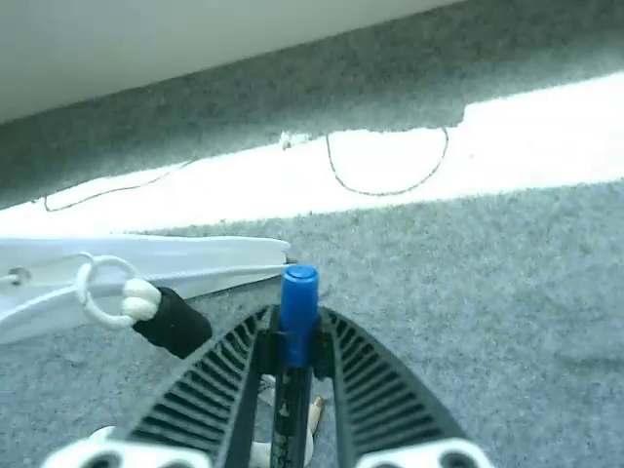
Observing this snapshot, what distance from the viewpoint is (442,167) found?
1.086 feet

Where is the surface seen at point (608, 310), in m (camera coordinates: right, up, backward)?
(0.162, -0.043, -0.250)

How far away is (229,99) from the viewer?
44.7 centimetres

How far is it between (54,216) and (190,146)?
0.515 feet

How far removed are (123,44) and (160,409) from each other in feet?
1.567

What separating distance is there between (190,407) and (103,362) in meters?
0.297

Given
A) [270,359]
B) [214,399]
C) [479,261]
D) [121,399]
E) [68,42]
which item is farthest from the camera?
[68,42]

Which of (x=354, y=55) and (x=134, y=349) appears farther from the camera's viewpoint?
(x=354, y=55)

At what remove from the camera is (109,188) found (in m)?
0.438

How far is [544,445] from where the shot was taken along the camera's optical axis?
0.751ft

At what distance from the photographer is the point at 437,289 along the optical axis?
0.942 ft

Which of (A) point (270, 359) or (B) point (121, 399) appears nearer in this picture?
(A) point (270, 359)

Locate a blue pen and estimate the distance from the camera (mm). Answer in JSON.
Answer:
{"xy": [298, 292], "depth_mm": 114}

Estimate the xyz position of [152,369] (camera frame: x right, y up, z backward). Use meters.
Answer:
(-0.126, -0.099, -0.324)

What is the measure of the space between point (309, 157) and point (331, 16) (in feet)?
0.509

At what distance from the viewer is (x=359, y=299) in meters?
0.300

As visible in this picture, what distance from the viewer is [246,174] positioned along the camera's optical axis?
1.281 feet

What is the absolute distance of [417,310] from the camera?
0.284 metres
